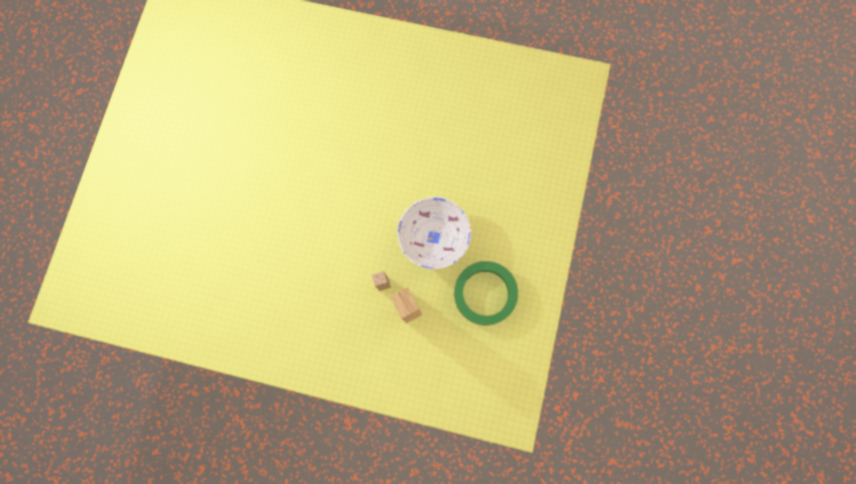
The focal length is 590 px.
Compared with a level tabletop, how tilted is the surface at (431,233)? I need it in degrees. 0°
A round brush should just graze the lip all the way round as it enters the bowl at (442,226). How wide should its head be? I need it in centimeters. 12 centimetres
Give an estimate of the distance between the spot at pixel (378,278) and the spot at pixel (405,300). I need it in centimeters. 8 centimetres
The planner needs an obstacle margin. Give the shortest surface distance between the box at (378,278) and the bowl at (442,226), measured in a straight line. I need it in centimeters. 4 centimetres
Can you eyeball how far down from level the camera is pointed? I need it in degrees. 79°
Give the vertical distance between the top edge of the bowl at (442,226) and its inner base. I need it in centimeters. 4 centimetres
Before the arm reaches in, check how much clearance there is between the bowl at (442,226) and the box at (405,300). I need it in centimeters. 5 centimetres
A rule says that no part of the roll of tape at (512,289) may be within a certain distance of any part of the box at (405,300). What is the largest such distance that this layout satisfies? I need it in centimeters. 6 centimetres
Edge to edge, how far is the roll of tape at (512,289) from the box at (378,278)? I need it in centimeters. 11 centimetres
